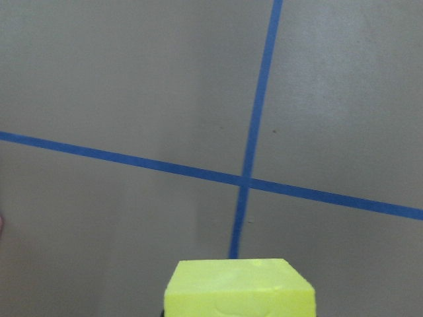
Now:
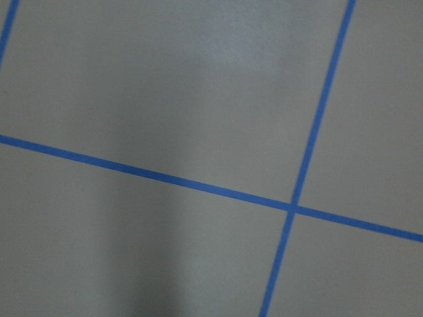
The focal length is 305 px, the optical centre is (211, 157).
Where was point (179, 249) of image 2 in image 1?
out of view
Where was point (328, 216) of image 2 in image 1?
out of view
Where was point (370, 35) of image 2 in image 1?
out of view
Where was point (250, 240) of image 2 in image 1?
out of view
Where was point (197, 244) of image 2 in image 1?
out of view
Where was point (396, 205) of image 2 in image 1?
out of view
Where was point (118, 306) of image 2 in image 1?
out of view
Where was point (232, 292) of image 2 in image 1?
out of view
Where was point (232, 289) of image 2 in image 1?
out of view
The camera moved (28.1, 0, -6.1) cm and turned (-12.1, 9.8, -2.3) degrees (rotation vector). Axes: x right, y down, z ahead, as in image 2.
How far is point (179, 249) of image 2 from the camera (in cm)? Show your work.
Match in image 1: out of view, so can't triangulate
Depth: about 37.8 cm
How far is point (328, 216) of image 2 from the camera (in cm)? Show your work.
Match in image 1: out of view, so can't triangulate
Depth: about 38.3 cm
